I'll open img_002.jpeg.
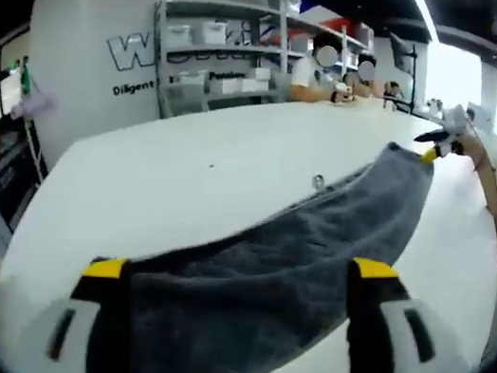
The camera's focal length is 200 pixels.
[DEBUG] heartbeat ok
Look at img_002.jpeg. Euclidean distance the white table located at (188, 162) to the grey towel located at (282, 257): 31.3 centimetres
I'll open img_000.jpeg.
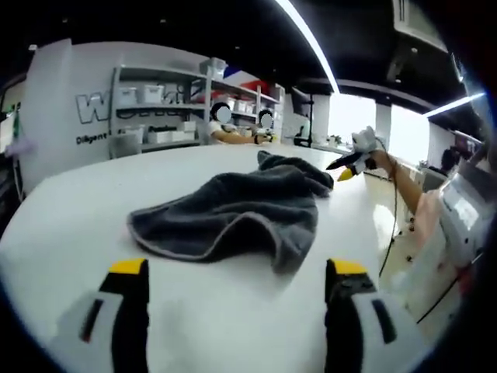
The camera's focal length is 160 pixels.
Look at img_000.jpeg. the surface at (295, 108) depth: 181.2 centimetres
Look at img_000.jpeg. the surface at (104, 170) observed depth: 51.9 centimetres
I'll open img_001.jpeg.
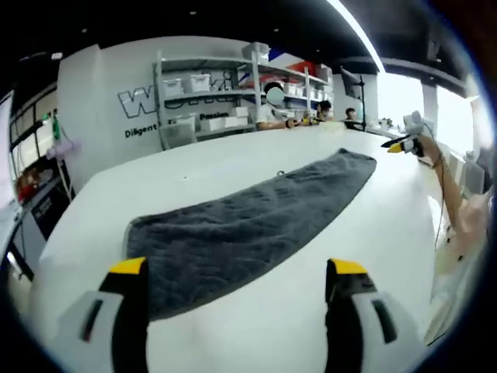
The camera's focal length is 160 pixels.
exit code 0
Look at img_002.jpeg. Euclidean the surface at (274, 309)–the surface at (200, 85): 128.2 centimetres
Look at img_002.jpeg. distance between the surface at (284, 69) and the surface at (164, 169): 236.1 centimetres
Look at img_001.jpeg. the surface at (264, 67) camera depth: 233.7 centimetres
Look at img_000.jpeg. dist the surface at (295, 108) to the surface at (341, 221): 192.4 centimetres
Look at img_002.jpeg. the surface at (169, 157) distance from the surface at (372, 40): 574.2 centimetres
